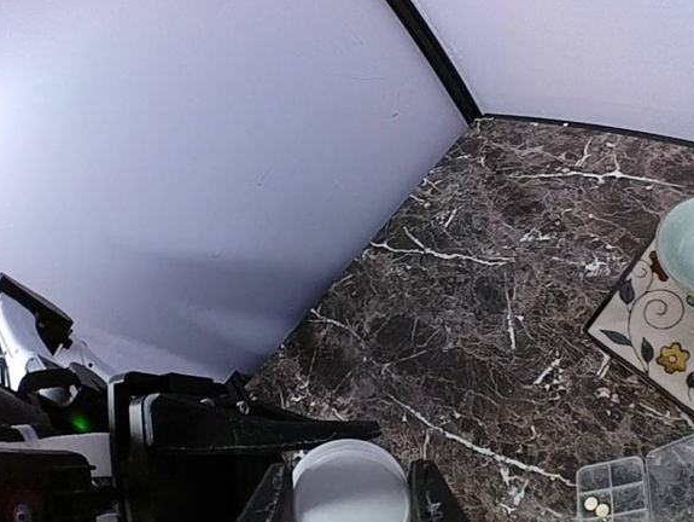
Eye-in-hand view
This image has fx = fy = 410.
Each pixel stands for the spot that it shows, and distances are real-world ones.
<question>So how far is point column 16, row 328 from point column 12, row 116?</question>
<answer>37 centimetres</answer>
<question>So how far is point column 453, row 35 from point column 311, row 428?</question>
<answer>77 centimetres</answer>
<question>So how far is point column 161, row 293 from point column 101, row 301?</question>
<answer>11 centimetres</answer>
